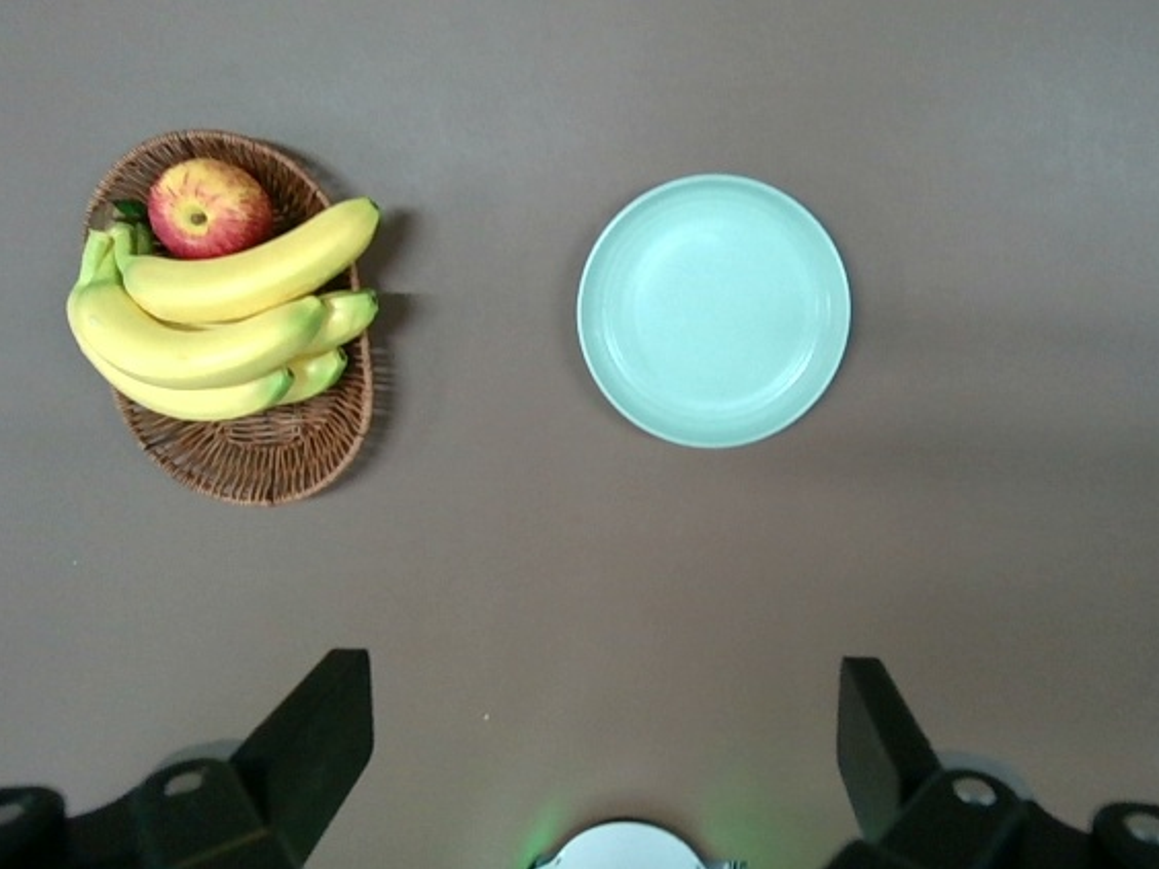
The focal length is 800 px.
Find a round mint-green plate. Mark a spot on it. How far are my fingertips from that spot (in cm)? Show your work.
Where the fingertips would meet: at (605, 702), depth: about 16.4 cm
Round mint-green plate: at (716, 290), depth: about 59.5 cm
Ahead = object depth - fingertip depth = 59.5 - 16.4 = 43.1 cm
Right of the fingertips: about 5.5 cm
Down from the fingertips: about -14.5 cm
Distance = sqrt(ahead^2 + right^2 + down^2) = sqrt(43.1^2 + 5.5^2 + (-14.5)^2) = 45.8 cm
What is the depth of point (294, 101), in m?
0.576
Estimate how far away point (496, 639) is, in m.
0.675
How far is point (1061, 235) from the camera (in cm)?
58.3
